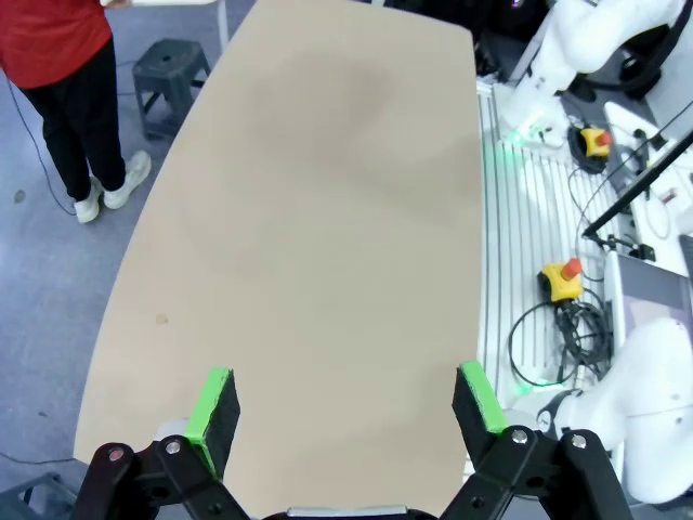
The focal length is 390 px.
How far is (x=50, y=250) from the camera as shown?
1.45 m

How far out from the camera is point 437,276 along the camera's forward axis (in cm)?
64.2

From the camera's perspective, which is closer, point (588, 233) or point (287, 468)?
point (287, 468)

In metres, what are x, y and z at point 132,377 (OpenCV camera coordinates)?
(-0.320, 0.166, 0.521)

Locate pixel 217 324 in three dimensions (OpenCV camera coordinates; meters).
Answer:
(-0.191, 0.086, 0.569)

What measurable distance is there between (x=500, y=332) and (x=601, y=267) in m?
0.38

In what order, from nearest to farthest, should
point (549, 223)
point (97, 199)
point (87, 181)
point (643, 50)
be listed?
point (549, 223) → point (87, 181) → point (97, 199) → point (643, 50)

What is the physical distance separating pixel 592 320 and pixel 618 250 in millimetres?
245

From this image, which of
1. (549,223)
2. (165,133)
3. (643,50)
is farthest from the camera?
(643,50)

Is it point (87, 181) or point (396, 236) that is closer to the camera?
point (396, 236)

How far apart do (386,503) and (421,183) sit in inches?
21.49

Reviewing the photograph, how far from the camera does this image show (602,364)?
748mm

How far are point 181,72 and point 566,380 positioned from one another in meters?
1.64

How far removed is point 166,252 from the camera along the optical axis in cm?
60.0

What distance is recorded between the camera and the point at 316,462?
513 millimetres

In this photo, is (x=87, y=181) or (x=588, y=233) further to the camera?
(x=87, y=181)

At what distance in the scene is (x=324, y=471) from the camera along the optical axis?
0.51 m

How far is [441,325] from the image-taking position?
0.61 metres

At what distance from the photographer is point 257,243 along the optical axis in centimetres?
62.5

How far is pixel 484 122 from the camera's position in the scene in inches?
38.57

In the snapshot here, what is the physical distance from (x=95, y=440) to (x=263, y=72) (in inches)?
30.68

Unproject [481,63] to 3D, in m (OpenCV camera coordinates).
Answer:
(0.873, -1.298, 2.164)

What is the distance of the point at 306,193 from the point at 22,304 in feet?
5.13
